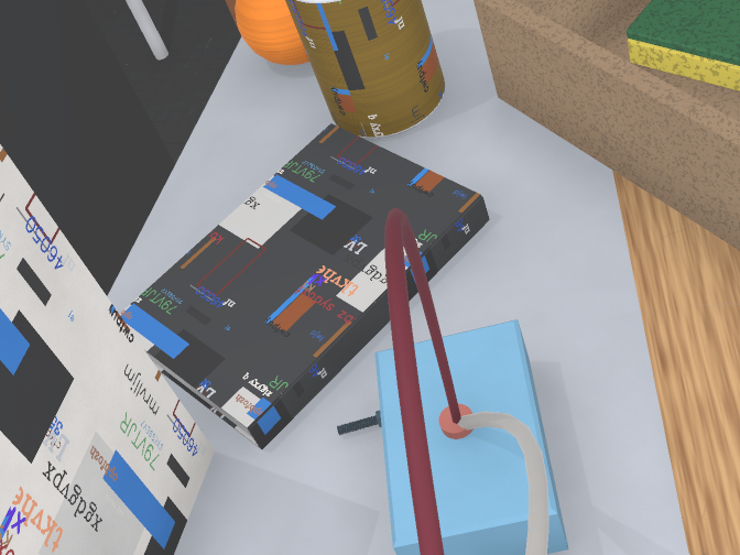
The book at (296,280) appears at a camera distance of 0.615 metres.
Measured from the camera, the sponge at (717,40) is 0.633 metres away.
The camera's distance to point (374,422) is greater than its distance to point (15,522) by 0.120 metres.
The difference in camera distance, point (251,41) minus point (172,304), is 0.114 metres.
The actual distance between the book at (296,280) and the sponge at (717,40) is close to 0.267 metres.
The distance between the lens and the bolt at (360,424) is 0.560 metres.
The distance between the camera and point (537,413) comes out to 0.511 metres.
The estimated depth of point (573,427) from the camera is 0.533 metres.
